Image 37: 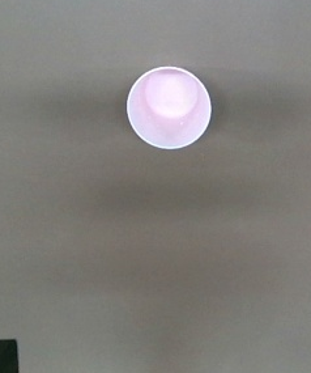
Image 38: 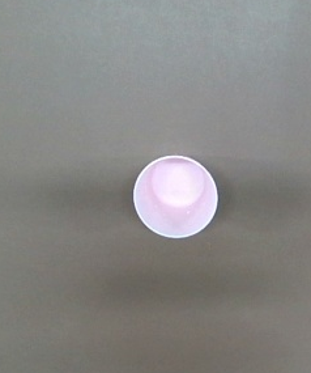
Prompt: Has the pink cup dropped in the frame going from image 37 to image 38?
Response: yes

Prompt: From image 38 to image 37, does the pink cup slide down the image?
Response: no

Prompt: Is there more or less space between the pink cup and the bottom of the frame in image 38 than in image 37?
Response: less

